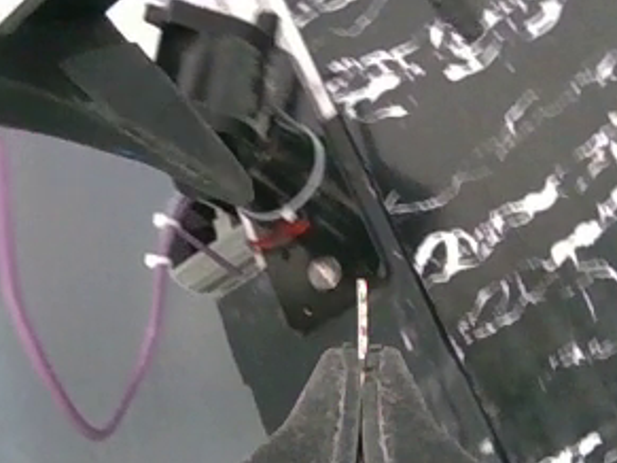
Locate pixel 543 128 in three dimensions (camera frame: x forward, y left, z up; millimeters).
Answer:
(505, -132, 57)

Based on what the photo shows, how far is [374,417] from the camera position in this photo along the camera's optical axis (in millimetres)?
108

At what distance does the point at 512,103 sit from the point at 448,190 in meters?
0.062

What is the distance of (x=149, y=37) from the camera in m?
0.479

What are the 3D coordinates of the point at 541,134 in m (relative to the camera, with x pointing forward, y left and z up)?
(0.505, -0.130, 0.053)

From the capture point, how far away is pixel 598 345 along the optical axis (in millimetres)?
444

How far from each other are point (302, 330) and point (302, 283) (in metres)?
0.028

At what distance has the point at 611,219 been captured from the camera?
0.465 m

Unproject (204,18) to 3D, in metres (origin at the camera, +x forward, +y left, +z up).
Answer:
(0.477, 0.052, 0.109)

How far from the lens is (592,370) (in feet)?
1.450

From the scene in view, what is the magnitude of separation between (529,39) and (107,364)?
1.124 feet

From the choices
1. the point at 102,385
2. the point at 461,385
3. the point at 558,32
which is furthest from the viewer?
the point at 102,385

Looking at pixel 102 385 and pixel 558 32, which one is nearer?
pixel 558 32

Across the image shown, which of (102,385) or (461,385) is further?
(102,385)

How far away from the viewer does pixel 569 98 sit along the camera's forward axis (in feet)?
1.653

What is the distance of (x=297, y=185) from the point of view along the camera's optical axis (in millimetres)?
559

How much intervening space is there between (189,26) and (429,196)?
0.165m

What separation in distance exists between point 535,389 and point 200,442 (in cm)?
21.1

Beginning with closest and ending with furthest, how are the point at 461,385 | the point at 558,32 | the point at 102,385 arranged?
the point at 461,385 < the point at 558,32 < the point at 102,385

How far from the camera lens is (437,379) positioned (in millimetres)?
490

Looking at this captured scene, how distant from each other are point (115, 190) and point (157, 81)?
38.2 cm

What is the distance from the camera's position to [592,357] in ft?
1.458
